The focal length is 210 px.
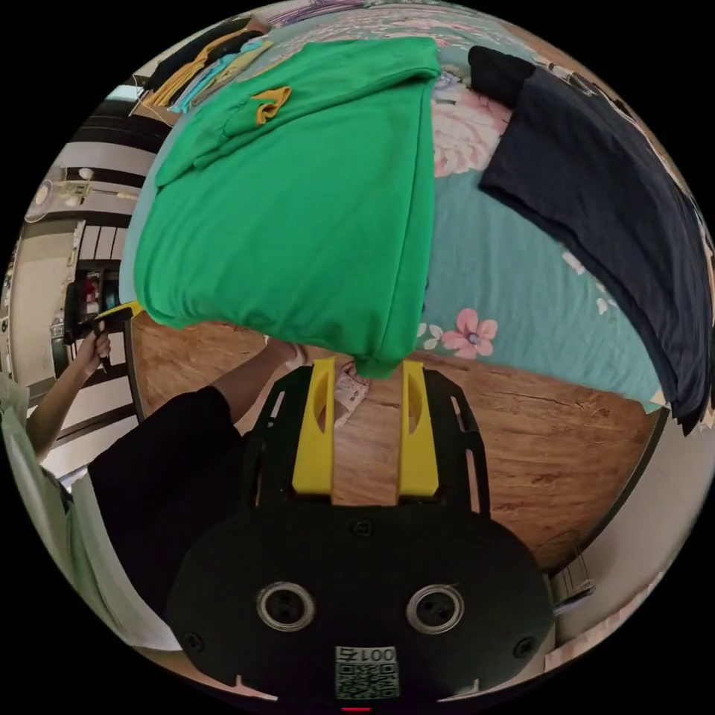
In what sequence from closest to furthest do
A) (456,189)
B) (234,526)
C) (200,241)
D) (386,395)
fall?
(234,526)
(456,189)
(200,241)
(386,395)

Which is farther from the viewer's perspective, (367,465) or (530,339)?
(367,465)

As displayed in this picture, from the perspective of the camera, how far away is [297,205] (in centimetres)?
14.8

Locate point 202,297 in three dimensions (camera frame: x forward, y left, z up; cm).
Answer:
(20.2, 18.9, 8.0)

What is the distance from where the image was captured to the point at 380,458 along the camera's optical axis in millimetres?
841

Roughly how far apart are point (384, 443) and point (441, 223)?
81.4 centimetres

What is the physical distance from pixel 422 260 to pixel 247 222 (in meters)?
0.17

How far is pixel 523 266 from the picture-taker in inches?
4.78

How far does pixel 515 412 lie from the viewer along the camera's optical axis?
0.66m

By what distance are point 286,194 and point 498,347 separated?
0.23 metres

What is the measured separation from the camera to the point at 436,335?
16.5 cm

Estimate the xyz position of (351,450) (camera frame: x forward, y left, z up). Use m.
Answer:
(0.871, 0.036, -0.374)

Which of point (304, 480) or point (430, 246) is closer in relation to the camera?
point (304, 480)

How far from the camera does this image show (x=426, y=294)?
0.15 meters

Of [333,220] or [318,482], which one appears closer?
[318,482]

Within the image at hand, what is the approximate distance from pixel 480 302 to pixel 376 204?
108 mm

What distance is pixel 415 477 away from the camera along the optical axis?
62 mm

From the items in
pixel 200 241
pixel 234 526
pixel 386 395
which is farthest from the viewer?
pixel 386 395

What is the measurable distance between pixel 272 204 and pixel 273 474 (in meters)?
0.22

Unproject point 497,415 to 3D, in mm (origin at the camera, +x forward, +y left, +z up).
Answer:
(674, -513, -190)

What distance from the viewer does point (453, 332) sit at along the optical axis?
157 millimetres

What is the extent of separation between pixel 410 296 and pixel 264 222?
15.4 centimetres

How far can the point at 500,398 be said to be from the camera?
66.2 centimetres
